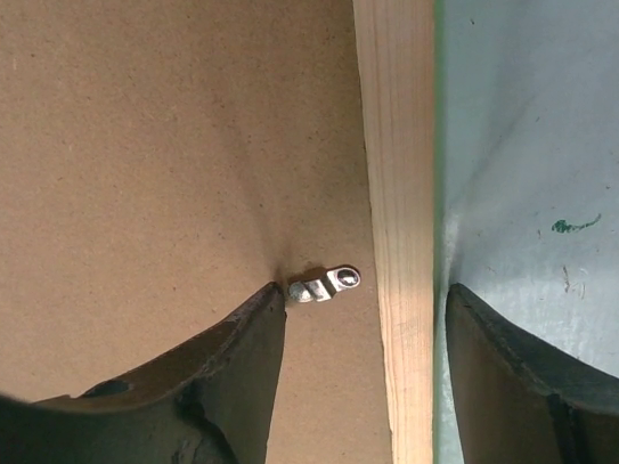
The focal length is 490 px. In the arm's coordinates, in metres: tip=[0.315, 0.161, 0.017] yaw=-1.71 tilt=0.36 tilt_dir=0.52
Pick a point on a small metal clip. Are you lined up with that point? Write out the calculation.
Small metal clip: at (317, 287)
Going straight down, the gripper lands at: (364, 293)
Error right in the picture ≈ -0.014 m
Error up in the picture ≈ 0.001 m
Picture right, in the arm's axes = (cos(yaw), sin(yaw)) = (cos(-1.71), sin(-1.71)) = (-0.139, -0.990)
Picture up, in the arm's axes = (-sin(yaw), cos(yaw)) = (0.990, -0.139)
Move = error right · picture right + error up · picture up = -0.014 · (-0.139, -0.990) + 0.001 · (0.990, -0.139) = (0.003, 0.014) m
Target = tip + move = (0.315, 0.161) + (0.003, 0.014) = (0.318, 0.175) m
Length of the move = √(0.003² + 0.014²) = 0.014 m
Lined up (within 0.02 m)? 0.014 < 0.02, so yes
